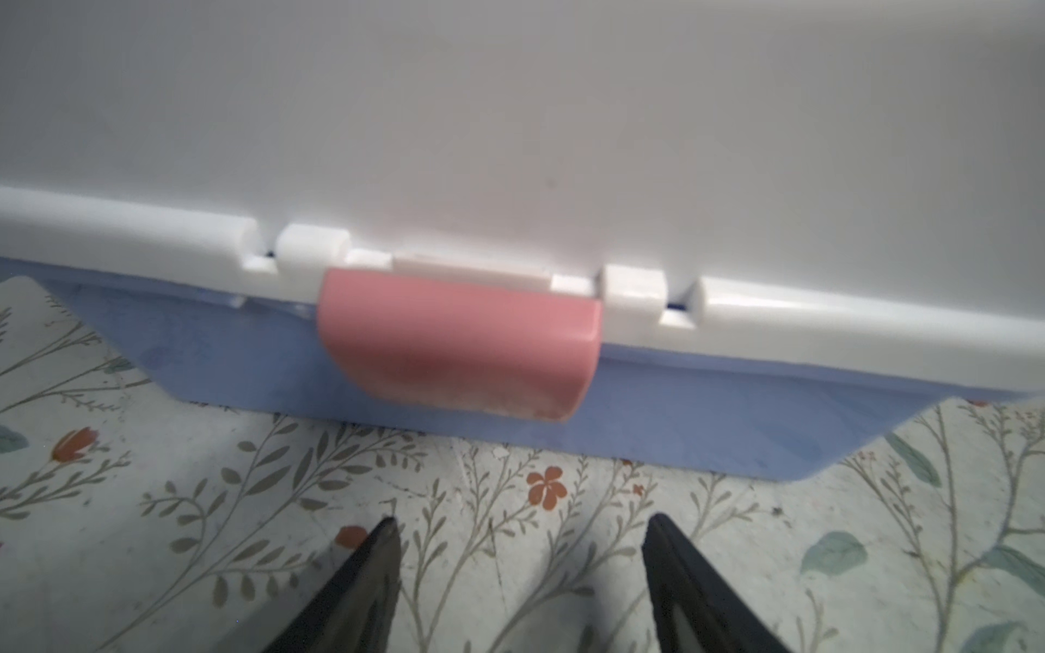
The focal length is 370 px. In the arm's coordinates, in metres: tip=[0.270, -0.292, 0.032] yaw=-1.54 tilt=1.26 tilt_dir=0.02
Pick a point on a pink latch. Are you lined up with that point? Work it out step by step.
Pink latch: at (459, 345)
Where the gripper would land if lowered vertically: (516, 566)
Error right in the image ≈ -0.013 m
Error up in the image ≈ 0.009 m
Image right, in the arm's axes = (cos(yaw), sin(yaw)) = (cos(-1.54), sin(-1.54)) = (0.031, -1.000)
Image up, in the arm's axes = (-sin(yaw), cos(yaw)) = (1.000, 0.031)
Move = error right × image right + error up × image up = -0.013 × (0.031, -1.000) + 0.009 × (1.000, 0.031) = (0.009, 0.013) m
Goal = tip + move = (0.270, -0.292) + (0.009, 0.013) = (0.279, -0.279) m
Distance to move = √(0.009² + 0.013²) = 0.016 m
Lined up (within 0.02 m)? 0.016 < 0.02, so yes
